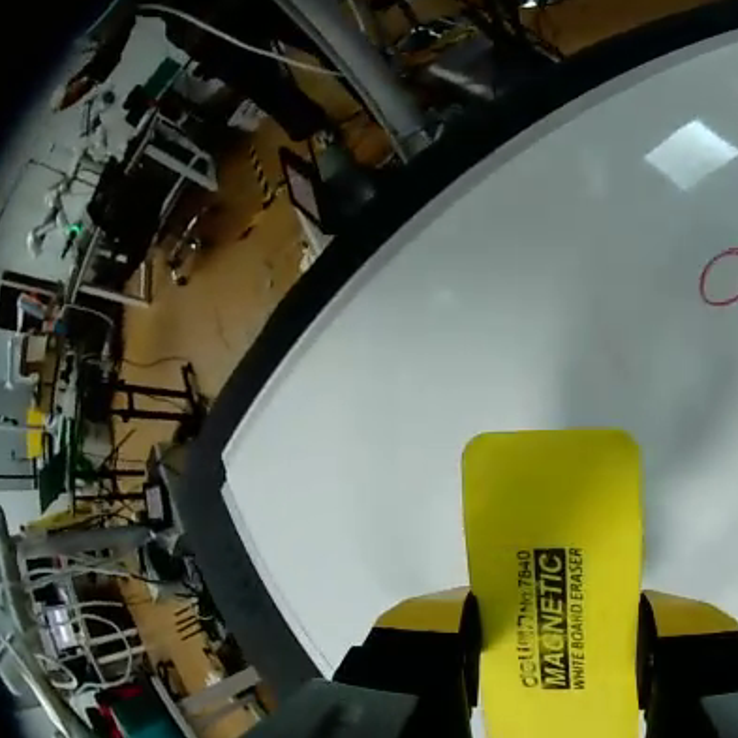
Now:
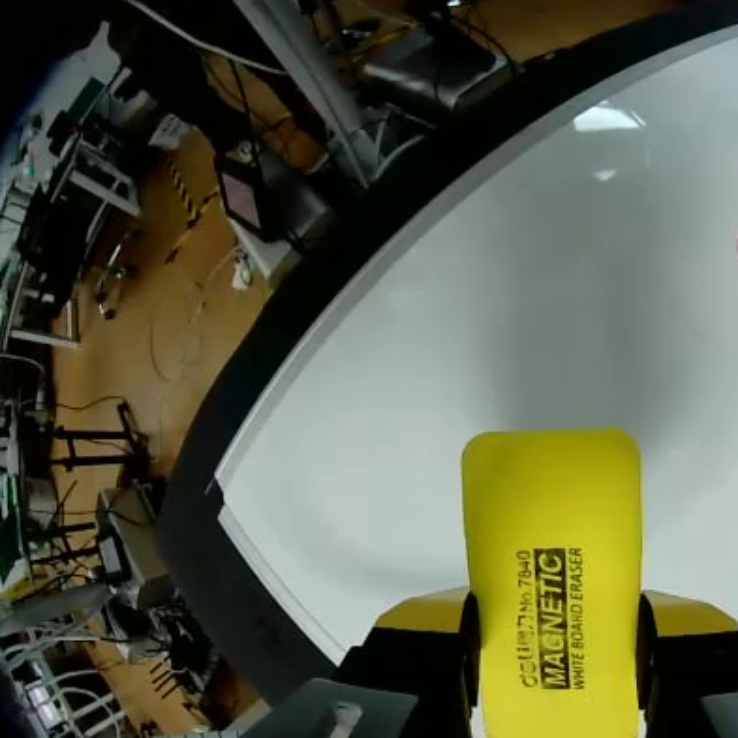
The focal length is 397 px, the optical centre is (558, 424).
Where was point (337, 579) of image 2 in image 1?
[296, 559]
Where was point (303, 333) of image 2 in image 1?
[292, 345]
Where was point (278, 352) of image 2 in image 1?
[274, 359]
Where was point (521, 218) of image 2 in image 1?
[470, 248]
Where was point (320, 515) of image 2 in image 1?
[289, 504]
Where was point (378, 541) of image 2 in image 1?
[327, 535]
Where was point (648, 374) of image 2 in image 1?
[569, 420]
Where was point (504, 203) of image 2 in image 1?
[458, 233]
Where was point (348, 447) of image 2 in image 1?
[312, 451]
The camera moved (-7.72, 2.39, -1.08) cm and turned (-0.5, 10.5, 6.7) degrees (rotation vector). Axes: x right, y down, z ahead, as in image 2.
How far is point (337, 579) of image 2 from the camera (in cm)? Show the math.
In image 1: (296, 559)
Lens distortion: too large to triangulate
Depth: about 20.2 cm
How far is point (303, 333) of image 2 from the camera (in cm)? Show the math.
In image 1: (292, 345)
Lens distortion: too large to triangulate
Depth: about 20.7 cm
